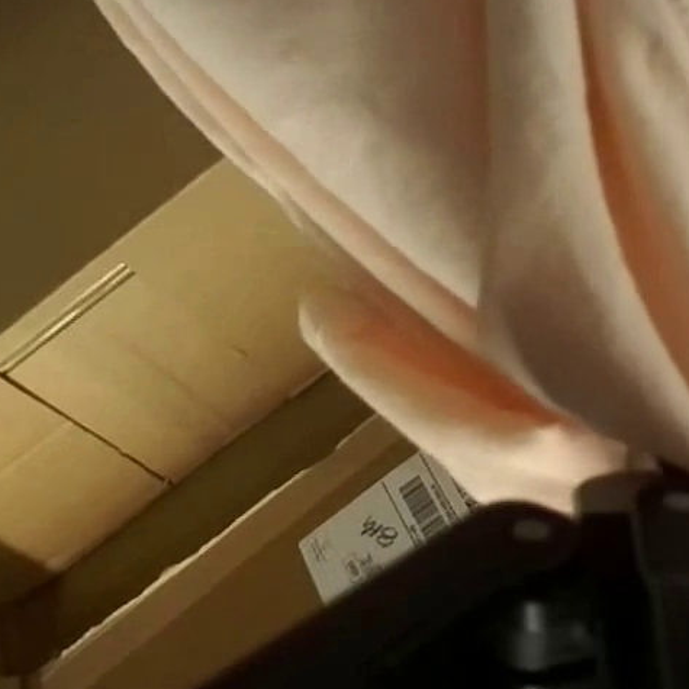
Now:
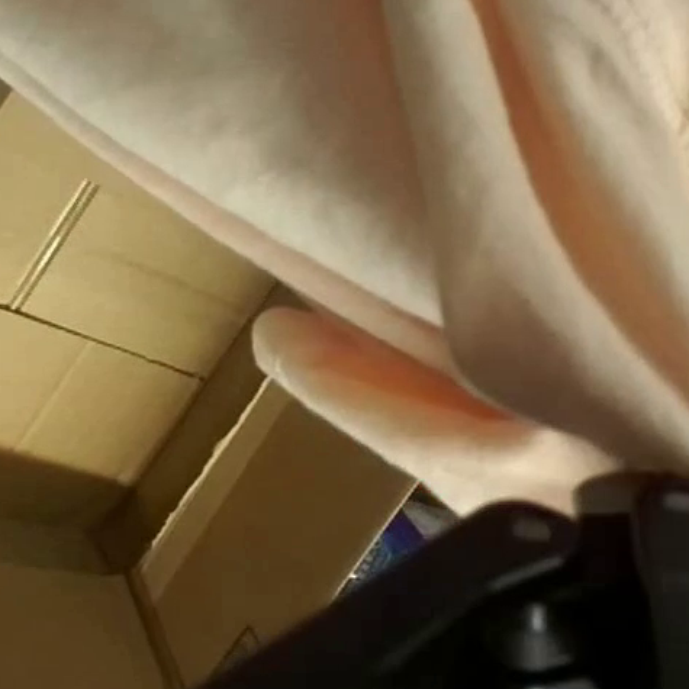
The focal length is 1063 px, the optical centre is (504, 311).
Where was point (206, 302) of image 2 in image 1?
[200, 408]
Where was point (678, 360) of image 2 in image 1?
moved
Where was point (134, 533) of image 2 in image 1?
[46, 629]
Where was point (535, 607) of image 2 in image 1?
on the gripper
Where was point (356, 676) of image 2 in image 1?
on the gripper
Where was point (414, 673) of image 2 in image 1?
on the gripper
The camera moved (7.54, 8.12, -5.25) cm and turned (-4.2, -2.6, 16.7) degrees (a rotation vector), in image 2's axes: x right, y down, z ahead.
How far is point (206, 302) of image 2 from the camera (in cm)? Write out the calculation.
In image 1: (200, 408)
Lens distortion: small
Corrected for the turn = (200, 408) rotated by (4.2, 2.6, -16.7) degrees = (281, 405)
Parallax in y = 405 - 302 = 103 px
Pixels from centre = 405 - 311 = 94 px
Depth = (focal length × move down - pixels from centre × move ahead) / parallax = (1063 × 8.12 - 94 × (-5.25)) / 103 = (8631.56 - (-493.5)) / 103 = 9125.06 / 103 = 88.6 cm
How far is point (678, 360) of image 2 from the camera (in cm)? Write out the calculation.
In image 1: it moved, so can't triangulate
Depth ≈ 14.6 cm
